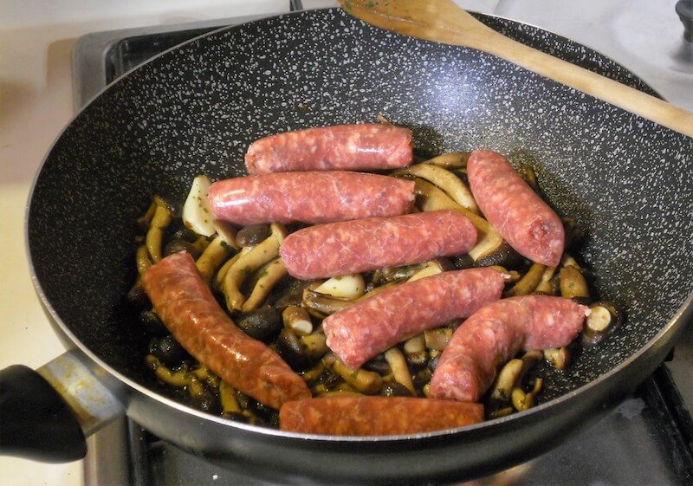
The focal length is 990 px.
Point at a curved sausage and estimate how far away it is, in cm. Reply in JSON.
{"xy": [376, 415], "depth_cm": 42.9}
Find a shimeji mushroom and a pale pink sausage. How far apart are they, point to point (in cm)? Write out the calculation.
Shimeji mushroom: at (250, 266), depth ~ 53.6 cm
Pale pink sausage: at (308, 197), depth ~ 53.4 cm
Gap in the image plane ~ 4.9 cm
Depth gap = 53.6 - 53.4 = 0.2 cm
Distance = sqrt(gap in the image plane**2 + depth gap**2) = sqrt(4.9**2 + 0.2**2) = 4.9 cm
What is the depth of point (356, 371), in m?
0.487
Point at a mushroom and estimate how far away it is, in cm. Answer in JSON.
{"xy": [487, 235], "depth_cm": 54.3}
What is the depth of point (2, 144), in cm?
63.4
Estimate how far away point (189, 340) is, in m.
0.478
